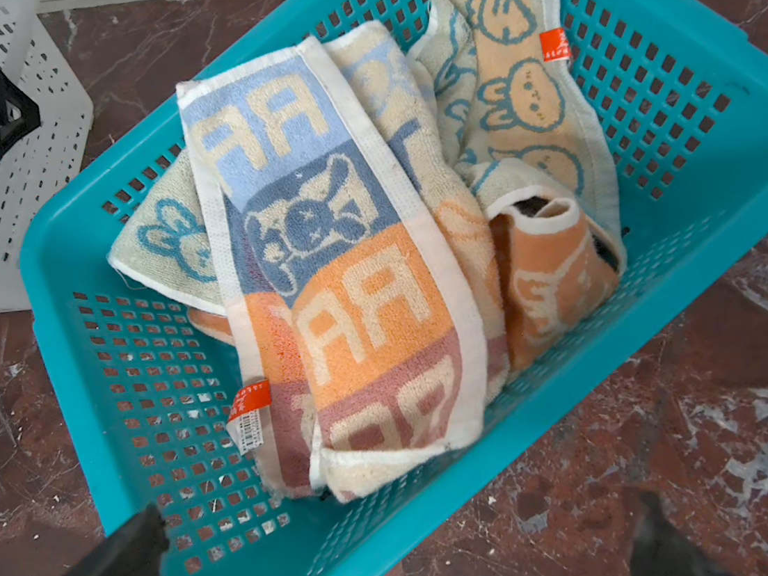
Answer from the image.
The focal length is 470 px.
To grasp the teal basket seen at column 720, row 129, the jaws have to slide right.
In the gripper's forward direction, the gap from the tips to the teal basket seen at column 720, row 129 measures 17.2 cm.
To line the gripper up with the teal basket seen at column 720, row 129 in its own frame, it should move 16.6 cm to the right and 4.0 cm up.
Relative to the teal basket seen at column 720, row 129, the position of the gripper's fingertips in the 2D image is lower.
